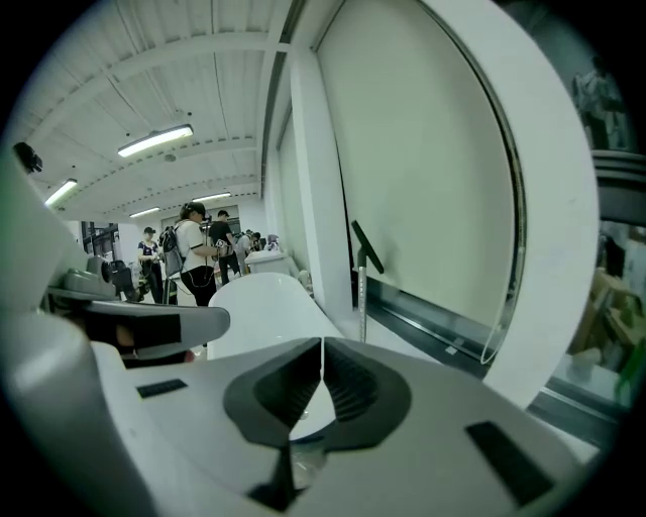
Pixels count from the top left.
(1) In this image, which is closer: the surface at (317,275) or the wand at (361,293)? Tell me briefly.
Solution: The wand at (361,293), I think.
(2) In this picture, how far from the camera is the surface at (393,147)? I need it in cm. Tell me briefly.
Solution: 47.7cm from the camera.
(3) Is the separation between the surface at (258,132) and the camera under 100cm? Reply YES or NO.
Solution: NO.
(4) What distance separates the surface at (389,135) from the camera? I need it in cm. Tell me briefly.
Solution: 47.4cm from the camera.
